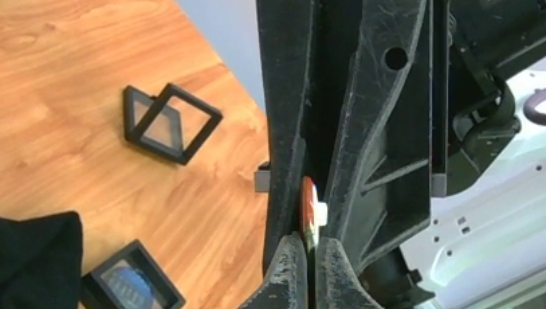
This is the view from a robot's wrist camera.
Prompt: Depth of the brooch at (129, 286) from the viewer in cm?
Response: 46.8 cm

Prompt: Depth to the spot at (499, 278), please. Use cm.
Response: 88.3 cm

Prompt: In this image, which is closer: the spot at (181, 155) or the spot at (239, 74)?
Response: the spot at (181, 155)

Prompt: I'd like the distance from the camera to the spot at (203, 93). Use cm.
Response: 75.0 cm

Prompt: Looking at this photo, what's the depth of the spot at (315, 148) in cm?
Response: 19.7 cm

